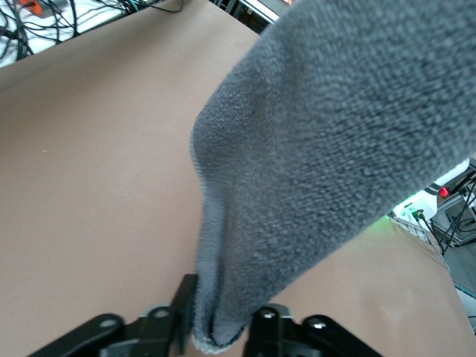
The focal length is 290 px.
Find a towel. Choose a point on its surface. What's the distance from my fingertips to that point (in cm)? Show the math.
Where the fingertips would meet: pixel (222, 290), depth ≈ 16.4 cm
Towel: pixel (346, 111), depth ≈ 9.4 cm
Forward = object depth - fingertip depth = 9.4 - 16.4 = -7.0 cm
Right of the fingertips ≈ 4.5 cm
Down from the fingertips ≈ -8.5 cm
Total distance = √(forward² + right² + down²) = √((-7.0)² + 4.5² + (-8.5)²) = 11.9 cm
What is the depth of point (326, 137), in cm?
9.9
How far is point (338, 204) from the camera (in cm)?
10.3
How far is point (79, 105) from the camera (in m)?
0.559
